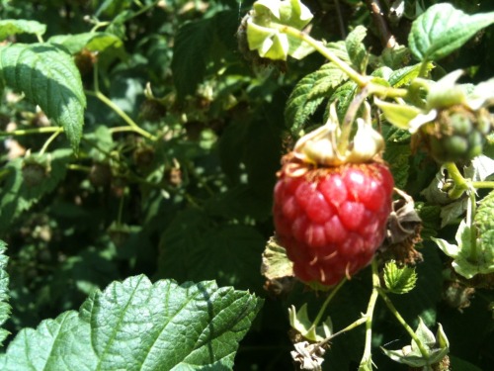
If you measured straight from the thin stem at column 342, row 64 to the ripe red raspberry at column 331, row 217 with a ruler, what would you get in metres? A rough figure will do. 0.03
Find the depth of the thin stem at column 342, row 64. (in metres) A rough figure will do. 0.19
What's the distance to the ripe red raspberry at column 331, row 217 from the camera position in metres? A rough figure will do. 0.18
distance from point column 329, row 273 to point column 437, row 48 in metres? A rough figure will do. 0.04
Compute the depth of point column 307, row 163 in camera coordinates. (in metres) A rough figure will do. 0.19
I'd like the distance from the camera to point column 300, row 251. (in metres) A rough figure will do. 0.19
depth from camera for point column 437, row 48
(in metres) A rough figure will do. 0.20
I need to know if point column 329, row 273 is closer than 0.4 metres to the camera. Yes
